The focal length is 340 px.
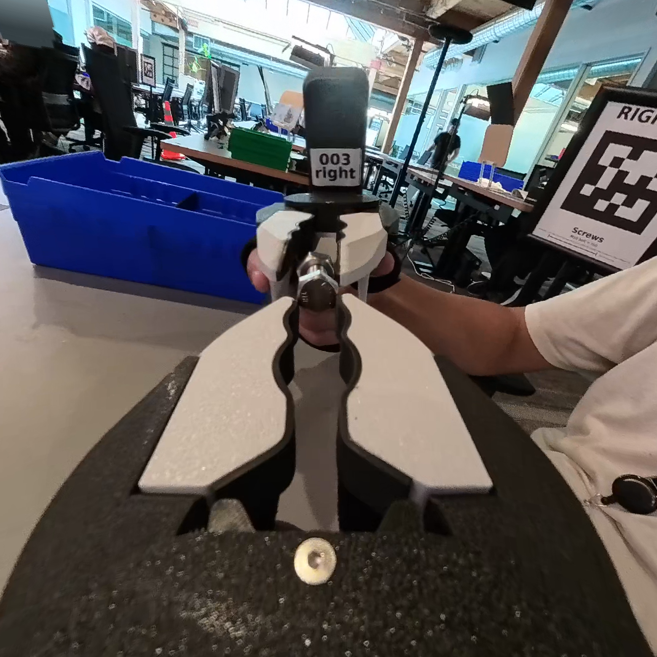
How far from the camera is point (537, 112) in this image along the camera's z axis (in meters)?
4.867

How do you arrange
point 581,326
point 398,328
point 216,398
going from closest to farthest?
point 216,398 → point 398,328 → point 581,326

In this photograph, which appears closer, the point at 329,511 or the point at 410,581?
the point at 410,581

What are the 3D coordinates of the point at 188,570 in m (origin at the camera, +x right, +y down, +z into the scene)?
(-0.020, 0.034, 0.048)

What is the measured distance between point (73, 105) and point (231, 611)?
167.71 inches

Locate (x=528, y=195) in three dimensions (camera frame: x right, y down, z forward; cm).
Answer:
(128.5, -85.8, 221.1)

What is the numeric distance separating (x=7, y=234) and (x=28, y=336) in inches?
9.50

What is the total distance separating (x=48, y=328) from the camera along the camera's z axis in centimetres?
30.0

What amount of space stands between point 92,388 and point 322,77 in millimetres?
279

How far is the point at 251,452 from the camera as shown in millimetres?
68

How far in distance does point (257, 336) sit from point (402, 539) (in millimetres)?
66

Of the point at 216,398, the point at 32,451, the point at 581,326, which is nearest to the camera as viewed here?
the point at 216,398

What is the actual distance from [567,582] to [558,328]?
44.2cm

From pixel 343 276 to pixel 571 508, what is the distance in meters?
0.116

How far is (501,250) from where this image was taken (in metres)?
2.806

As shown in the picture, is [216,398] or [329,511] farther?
[329,511]

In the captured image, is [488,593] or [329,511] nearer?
[488,593]

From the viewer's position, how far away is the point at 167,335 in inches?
13.13

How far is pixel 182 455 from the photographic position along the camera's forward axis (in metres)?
0.067

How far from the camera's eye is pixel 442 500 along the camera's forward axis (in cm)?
6.2

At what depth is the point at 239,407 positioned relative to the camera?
0.257 feet

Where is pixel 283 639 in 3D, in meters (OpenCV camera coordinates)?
(-0.006, 0.038, 0.042)

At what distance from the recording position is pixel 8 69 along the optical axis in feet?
8.007
